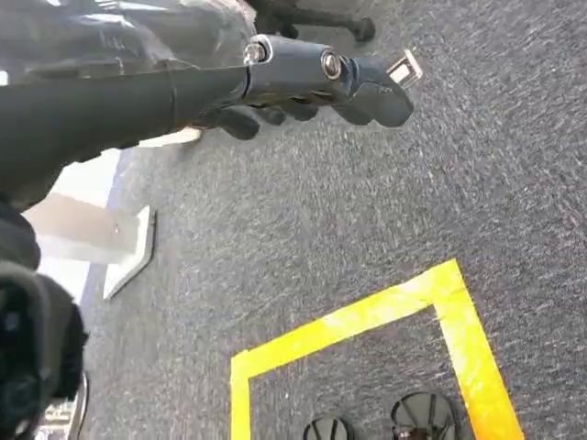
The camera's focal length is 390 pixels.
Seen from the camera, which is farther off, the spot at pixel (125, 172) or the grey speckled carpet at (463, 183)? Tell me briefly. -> The spot at pixel (125, 172) is more distant.
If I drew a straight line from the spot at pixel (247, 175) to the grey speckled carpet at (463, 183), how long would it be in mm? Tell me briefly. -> 608 millimetres
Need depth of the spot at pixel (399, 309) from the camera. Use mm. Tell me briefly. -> The depth is 622 millimetres.
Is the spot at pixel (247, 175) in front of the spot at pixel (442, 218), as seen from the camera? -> No.
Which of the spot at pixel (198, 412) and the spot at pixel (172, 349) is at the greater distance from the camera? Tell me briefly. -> The spot at pixel (172, 349) is the farther one.
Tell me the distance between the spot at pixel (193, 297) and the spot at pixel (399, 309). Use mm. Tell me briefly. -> Approximately 629 millimetres.
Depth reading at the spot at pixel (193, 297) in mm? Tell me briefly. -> 1067 millimetres or so.
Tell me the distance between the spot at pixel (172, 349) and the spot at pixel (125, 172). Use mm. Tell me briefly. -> My estimate is 1054 millimetres.
